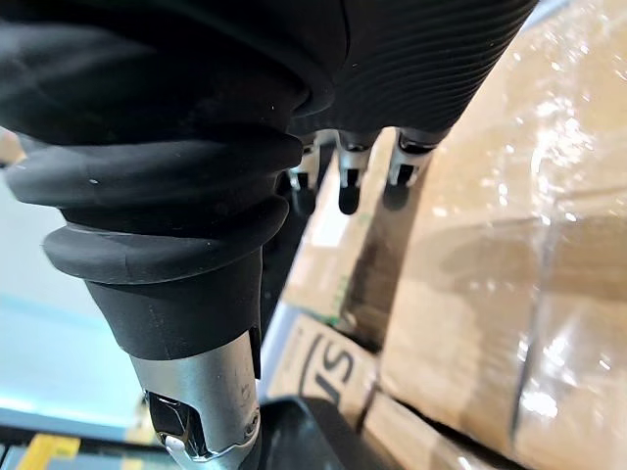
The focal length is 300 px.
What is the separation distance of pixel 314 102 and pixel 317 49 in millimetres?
16

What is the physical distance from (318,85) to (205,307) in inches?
2.20

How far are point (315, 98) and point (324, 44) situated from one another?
0.049 feet

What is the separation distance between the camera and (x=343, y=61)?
6.2 cm

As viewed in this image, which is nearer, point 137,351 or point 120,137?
point 120,137

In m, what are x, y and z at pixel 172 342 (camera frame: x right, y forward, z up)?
(-0.031, 0.069, -0.022)

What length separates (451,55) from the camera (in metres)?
0.069

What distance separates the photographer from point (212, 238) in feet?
0.198

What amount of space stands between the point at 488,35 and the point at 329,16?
4.1cm

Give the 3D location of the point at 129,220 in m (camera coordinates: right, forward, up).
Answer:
(-0.033, 0.056, 0.005)

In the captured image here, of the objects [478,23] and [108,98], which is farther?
[478,23]

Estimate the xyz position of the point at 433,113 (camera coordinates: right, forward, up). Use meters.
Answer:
(0.039, 0.091, 0.041)

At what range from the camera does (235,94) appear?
5.2cm

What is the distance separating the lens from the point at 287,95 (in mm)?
61

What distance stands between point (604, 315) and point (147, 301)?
0.203 m

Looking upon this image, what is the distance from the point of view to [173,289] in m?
0.065

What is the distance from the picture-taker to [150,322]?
0.216 ft

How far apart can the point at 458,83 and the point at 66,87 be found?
0.086m

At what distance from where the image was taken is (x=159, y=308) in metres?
0.065

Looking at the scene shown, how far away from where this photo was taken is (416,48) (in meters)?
0.065
